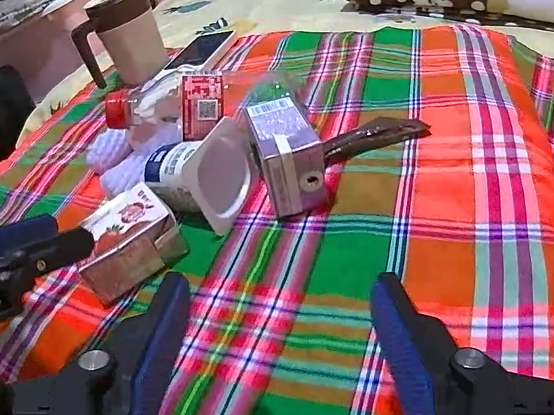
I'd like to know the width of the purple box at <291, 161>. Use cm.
About 3.9 centimeters

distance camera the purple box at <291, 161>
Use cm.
About 23.3 centimeters

